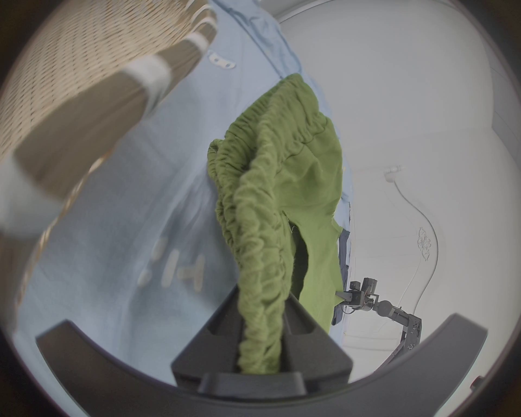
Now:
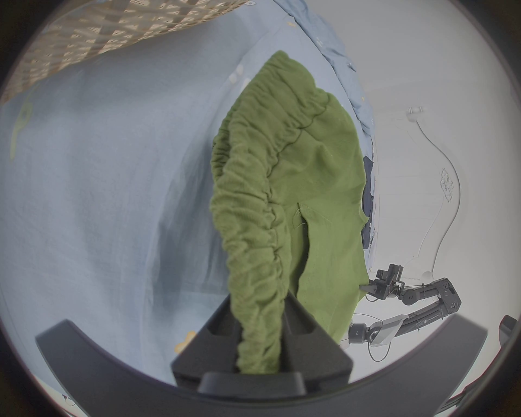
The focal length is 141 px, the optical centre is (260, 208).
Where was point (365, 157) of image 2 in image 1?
[342, 230]
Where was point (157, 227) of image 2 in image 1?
moved
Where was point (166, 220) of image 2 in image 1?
moved
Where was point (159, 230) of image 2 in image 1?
moved
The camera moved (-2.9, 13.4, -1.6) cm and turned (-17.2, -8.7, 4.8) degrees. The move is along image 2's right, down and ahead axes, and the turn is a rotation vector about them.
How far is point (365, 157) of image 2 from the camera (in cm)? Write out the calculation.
In image 1: (342, 230)
Lens distortion: too large to triangulate
Estimated depth ≈ 54.5 cm
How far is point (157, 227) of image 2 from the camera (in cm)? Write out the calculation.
In image 1: it moved, so can't triangulate
Estimated depth ≈ 7.3 cm
